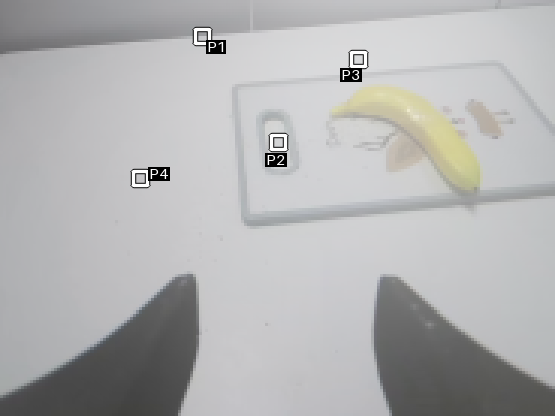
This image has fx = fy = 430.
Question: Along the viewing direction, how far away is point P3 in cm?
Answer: 59.9 centimeters

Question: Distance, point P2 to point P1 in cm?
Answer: 26.6 centimeters

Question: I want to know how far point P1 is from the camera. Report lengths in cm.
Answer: 65.0 centimeters

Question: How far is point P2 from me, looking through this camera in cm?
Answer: 49.6 centimeters

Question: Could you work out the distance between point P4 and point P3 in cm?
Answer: 34.0 centimeters

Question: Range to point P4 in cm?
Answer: 47.1 centimeters

